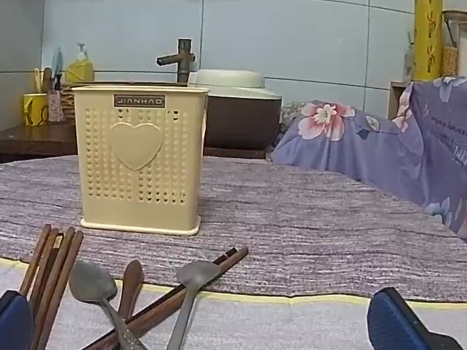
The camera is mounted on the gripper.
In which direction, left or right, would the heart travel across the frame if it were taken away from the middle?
left
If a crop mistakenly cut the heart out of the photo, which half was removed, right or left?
left
